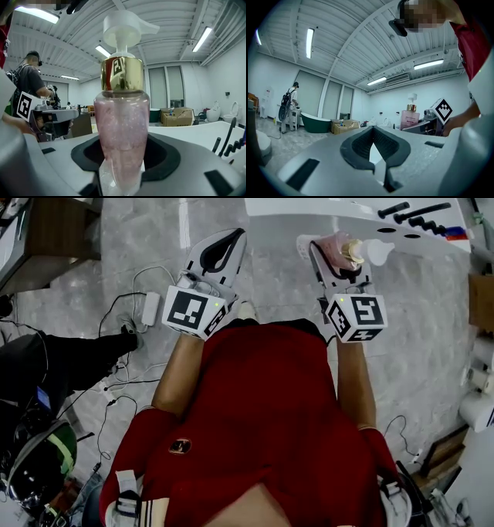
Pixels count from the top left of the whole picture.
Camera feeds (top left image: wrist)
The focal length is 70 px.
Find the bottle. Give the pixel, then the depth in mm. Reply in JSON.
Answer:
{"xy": [122, 132], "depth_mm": 61}

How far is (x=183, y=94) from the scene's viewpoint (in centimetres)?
269.5

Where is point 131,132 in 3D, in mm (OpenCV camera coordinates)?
(9, 35, 61)

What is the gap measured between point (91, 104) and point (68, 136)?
430.4cm

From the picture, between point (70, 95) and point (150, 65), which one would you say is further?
point (70, 95)

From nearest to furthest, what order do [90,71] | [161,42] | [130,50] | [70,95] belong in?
[161,42] < [130,50] < [90,71] < [70,95]

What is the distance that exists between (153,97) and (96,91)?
156.72 inches

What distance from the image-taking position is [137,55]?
2.79m

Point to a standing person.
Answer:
[29,81]

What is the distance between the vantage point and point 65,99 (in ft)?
15.60

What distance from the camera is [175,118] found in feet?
5.05

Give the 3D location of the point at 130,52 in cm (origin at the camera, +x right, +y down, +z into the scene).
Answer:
(31.3, -198.6, 254.5)

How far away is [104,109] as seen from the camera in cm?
6.3

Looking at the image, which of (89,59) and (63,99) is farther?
(63,99)

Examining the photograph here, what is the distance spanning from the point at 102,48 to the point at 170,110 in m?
3.25

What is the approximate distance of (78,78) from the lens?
423.4 cm

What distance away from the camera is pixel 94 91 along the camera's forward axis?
5.00 metres

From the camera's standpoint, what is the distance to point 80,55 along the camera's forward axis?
2126mm

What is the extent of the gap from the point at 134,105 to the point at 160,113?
3.18 metres
